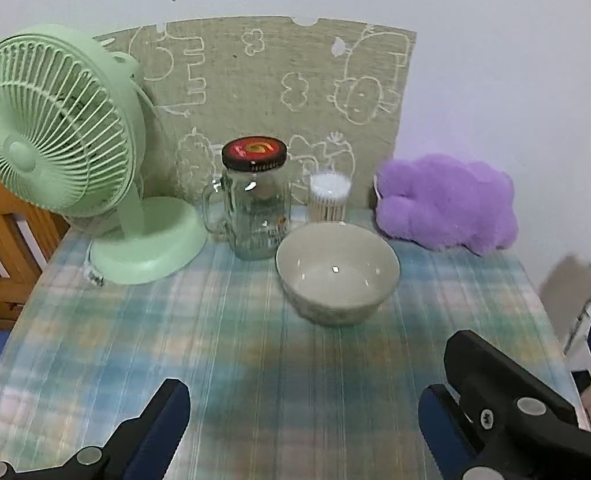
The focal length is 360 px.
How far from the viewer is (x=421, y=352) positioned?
34.6cm

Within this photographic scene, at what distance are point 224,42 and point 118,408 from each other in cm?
43.3

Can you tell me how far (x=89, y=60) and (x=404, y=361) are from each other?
396 millimetres

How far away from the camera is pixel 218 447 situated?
26.3 centimetres

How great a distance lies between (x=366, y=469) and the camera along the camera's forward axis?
251 millimetres

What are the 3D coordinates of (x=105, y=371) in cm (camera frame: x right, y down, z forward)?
(-19.9, 13.0, 31.2)

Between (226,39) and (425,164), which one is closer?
(226,39)

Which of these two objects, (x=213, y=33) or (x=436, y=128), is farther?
(x=436, y=128)

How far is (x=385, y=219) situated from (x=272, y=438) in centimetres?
31.2

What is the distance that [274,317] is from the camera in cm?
37.7

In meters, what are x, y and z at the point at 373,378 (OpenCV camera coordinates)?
(0.076, 0.134, 0.321)

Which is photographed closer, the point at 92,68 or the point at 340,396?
the point at 92,68

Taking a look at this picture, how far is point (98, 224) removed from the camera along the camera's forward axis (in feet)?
1.64

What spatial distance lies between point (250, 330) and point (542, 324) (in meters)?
0.37

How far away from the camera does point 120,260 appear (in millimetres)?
413

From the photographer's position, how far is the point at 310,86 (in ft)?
1.43

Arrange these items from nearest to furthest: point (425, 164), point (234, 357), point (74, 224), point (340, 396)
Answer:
point (340, 396)
point (234, 357)
point (425, 164)
point (74, 224)

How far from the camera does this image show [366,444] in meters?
0.27

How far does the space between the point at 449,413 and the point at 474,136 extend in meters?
0.49

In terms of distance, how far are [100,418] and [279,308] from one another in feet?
0.74

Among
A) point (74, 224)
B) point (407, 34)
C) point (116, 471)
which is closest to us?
point (116, 471)

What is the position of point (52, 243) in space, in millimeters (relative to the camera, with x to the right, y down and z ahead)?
(-445, -9, 542)

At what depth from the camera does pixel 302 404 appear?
30.0cm
